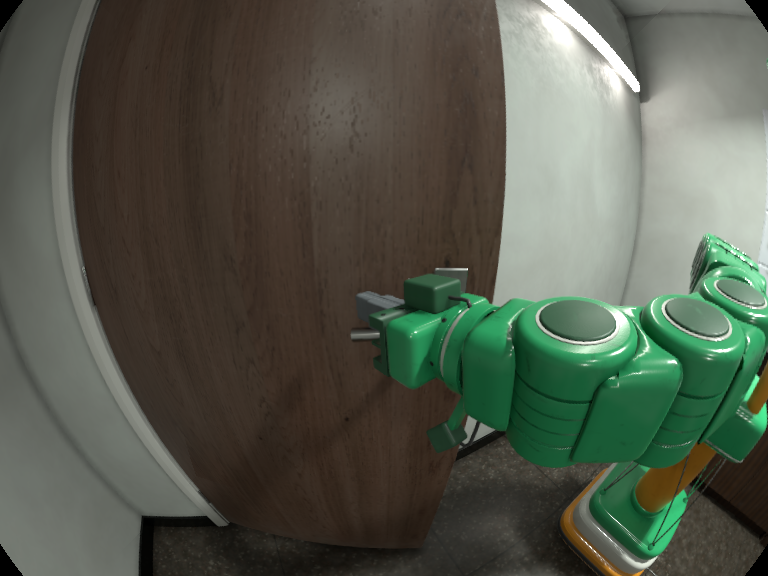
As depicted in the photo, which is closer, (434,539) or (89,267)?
(89,267)

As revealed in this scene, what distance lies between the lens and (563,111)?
0.712m

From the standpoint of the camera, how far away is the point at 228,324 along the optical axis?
0.370 m

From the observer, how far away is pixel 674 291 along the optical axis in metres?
1.072

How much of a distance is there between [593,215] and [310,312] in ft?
4.099

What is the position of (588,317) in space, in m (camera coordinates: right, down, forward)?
(0.106, 0.015, 0.116)

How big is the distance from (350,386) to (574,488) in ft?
4.277

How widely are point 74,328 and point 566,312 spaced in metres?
0.860

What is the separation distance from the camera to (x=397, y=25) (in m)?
0.223

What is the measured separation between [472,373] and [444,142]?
24.8 centimetres

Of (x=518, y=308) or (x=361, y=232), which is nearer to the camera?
(x=518, y=308)

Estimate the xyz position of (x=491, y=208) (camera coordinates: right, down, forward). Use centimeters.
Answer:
(12.7, -9.4, 30.3)

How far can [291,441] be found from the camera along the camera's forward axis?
462mm

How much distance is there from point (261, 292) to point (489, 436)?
128.5 centimetres

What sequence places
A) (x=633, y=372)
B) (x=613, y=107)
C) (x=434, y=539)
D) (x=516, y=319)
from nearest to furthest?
1. (x=633, y=372)
2. (x=516, y=319)
3. (x=434, y=539)
4. (x=613, y=107)

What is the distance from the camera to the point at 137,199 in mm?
300

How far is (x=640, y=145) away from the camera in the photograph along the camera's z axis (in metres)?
1.071

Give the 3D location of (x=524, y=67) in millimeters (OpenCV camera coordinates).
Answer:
(437, -686, 595)

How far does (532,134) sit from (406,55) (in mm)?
659

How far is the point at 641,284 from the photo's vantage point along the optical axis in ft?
4.298

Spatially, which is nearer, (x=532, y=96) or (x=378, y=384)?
(x=378, y=384)

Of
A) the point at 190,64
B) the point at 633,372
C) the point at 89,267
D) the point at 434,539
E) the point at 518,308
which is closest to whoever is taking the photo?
the point at 633,372

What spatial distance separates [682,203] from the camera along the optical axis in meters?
0.927
